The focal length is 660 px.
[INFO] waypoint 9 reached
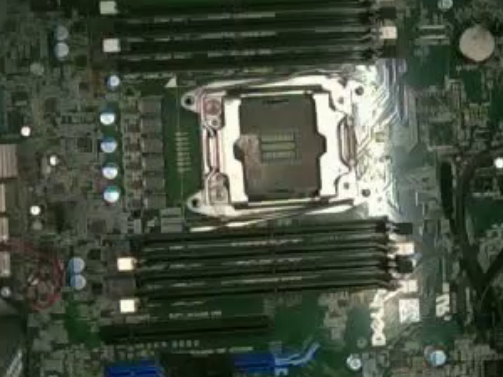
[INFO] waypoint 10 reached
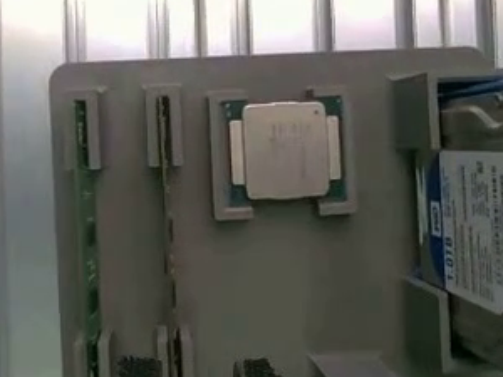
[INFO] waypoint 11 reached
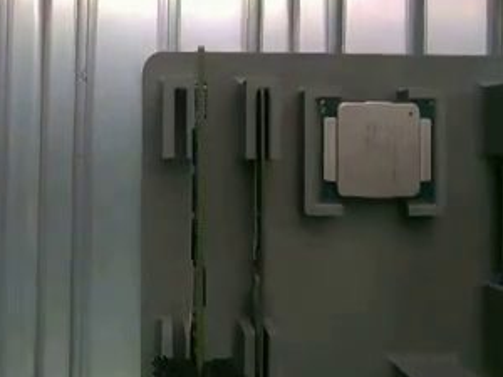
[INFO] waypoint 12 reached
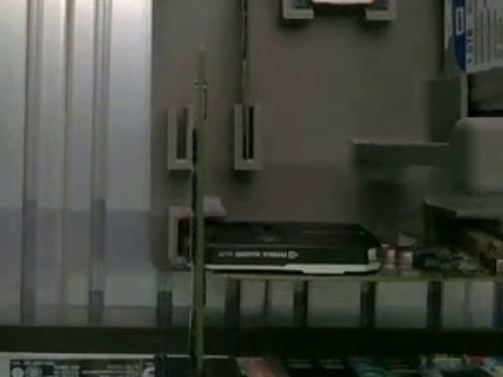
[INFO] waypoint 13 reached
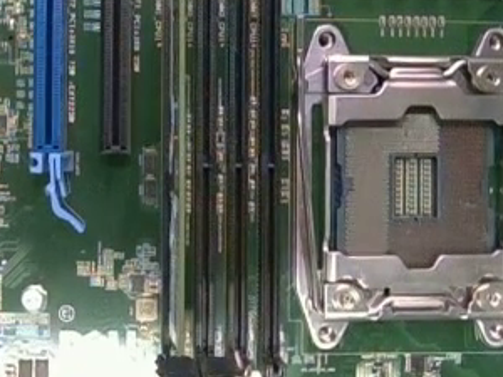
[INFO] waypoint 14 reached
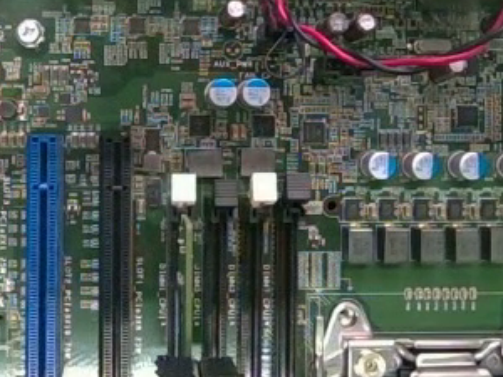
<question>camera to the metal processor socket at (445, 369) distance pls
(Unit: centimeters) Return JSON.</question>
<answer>{"value_cm": 20.6}</answer>
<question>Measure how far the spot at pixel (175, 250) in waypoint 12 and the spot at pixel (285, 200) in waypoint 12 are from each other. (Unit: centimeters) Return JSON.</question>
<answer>{"value_cm": 7.6}</answer>
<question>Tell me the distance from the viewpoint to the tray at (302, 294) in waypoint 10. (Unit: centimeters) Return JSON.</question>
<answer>{"value_cm": 31.8}</answer>
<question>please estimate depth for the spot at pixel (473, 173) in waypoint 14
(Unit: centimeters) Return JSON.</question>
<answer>{"value_cm": 20.3}</answer>
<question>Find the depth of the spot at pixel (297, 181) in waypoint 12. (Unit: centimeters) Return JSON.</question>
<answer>{"value_cm": 38.6}</answer>
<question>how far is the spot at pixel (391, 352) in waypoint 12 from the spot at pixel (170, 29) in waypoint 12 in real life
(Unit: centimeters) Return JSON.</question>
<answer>{"value_cm": 22.2}</answer>
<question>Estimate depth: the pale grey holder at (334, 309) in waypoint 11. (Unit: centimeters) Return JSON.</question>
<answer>{"value_cm": 32.1}</answer>
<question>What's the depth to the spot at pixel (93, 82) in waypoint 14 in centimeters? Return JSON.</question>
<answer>{"value_cm": 19.1}</answer>
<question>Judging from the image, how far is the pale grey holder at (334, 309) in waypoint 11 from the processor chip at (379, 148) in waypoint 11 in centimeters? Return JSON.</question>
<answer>{"value_cm": 7.8}</answer>
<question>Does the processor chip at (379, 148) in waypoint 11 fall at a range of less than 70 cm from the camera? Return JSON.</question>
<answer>{"value": true}</answer>
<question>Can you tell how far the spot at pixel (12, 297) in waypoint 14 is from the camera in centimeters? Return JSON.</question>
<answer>{"value_cm": 19.1}</answer>
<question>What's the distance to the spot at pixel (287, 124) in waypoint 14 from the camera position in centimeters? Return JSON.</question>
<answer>{"value_cm": 20.0}</answer>
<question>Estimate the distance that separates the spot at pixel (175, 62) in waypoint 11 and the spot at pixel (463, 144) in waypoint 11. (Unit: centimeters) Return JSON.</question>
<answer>{"value_cm": 14.2}</answer>
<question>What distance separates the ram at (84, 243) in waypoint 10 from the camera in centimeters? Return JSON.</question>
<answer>{"value_cm": 28.5}</answer>
